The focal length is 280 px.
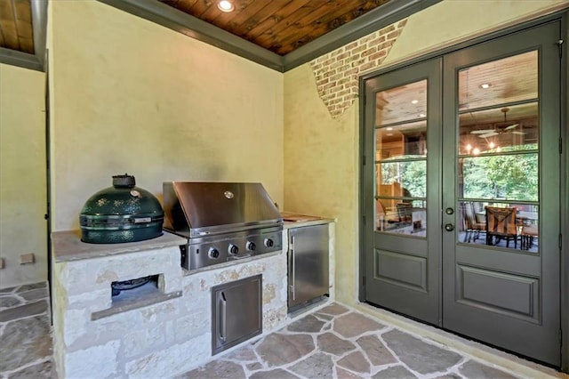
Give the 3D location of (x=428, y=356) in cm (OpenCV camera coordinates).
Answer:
(117, 135, 225)

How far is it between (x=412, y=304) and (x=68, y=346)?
2751mm

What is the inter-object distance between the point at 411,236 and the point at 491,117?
123 centimetres

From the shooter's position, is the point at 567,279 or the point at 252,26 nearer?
the point at 567,279

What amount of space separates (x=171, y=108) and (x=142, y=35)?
709 millimetres

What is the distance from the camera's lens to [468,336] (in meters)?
2.35

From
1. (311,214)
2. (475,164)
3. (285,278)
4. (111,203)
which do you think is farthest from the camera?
(311,214)

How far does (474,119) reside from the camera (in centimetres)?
234

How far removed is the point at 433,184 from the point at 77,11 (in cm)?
346

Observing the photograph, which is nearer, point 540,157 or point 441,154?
point 540,157

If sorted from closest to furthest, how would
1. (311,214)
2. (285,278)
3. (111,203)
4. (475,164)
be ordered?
(111,203) → (475,164) → (285,278) → (311,214)

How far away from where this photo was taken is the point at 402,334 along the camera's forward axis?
2584 millimetres

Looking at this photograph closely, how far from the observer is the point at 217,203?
242 cm

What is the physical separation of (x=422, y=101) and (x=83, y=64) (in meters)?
3.08

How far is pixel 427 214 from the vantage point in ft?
8.59

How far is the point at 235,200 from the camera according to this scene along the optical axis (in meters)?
2.55

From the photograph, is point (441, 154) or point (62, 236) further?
point (441, 154)

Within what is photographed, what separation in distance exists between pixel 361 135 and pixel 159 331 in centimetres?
262

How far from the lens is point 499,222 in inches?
88.4

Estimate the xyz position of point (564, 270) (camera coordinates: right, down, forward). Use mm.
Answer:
(1966, 564, 1939)

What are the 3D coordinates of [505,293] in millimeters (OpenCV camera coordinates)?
(1742, 817, 2182)

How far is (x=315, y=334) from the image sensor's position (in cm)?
260

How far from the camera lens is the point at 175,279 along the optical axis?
201cm
